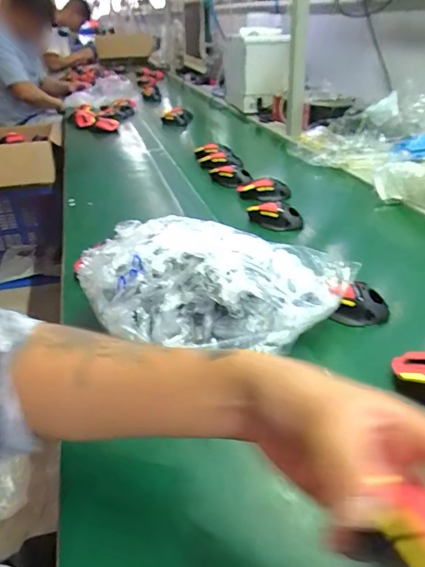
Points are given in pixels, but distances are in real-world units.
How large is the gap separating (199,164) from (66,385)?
0.915 m

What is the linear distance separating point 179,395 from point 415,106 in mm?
1004

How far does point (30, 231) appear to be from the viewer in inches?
79.86

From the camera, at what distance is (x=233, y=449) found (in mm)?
399

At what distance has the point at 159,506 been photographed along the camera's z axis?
378mm

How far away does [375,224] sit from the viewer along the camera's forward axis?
0.887m

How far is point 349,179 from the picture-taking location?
3.428 ft

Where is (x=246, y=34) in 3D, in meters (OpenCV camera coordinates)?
(0.111, -0.814, 1.371)

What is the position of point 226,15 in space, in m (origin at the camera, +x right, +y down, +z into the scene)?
(0.055, -1.047, 1.640)

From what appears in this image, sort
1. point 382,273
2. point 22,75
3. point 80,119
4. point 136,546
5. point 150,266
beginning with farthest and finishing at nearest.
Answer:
point 22,75 → point 80,119 → point 382,273 → point 150,266 → point 136,546

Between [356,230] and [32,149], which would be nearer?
[356,230]

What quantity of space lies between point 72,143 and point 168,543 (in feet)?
4.800

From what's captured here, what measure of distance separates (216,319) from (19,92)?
6.176 feet

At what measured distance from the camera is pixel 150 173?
116.9cm

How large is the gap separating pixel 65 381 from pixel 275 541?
215mm

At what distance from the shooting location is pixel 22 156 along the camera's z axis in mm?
1634

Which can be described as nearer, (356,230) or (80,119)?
(356,230)

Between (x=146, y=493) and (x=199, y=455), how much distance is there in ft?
0.190

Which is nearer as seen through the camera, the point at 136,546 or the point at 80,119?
the point at 136,546

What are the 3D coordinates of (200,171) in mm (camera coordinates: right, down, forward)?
(-33, -303, 1137)

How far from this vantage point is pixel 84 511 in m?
0.377

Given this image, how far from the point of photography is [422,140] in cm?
92.4

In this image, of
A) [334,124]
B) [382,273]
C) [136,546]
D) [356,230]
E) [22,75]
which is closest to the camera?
[136,546]
